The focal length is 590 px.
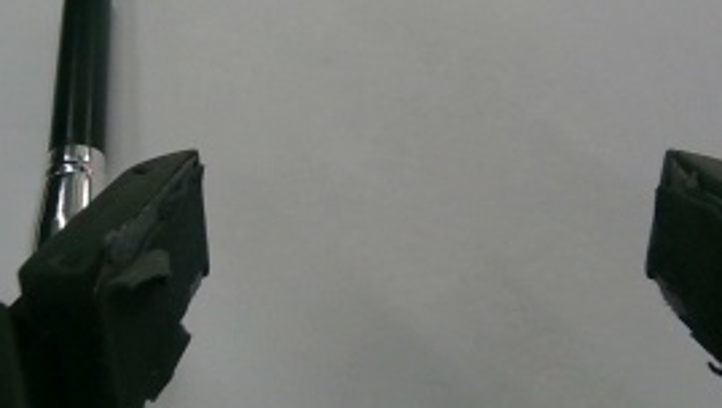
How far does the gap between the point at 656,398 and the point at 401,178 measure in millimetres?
97

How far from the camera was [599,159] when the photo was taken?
194 mm

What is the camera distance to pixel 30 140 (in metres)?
0.20

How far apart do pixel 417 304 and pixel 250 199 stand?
63 mm

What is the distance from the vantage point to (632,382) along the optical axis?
16.5 centimetres

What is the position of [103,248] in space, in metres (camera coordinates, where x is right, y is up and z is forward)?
(-0.030, -0.005, 0.070)

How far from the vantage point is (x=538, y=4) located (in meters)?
0.22

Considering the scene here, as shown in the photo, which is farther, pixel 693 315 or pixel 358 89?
pixel 358 89

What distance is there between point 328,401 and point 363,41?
0.13 meters

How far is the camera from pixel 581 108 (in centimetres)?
20.2

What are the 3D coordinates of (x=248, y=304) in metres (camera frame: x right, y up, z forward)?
(-0.033, -0.030, 0.177)

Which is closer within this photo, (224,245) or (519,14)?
(224,245)

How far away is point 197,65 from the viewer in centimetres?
21.3

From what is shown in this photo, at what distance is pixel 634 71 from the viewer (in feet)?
0.68

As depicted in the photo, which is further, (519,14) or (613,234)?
(519,14)

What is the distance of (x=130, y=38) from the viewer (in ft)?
0.72

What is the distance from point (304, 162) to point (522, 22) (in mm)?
101
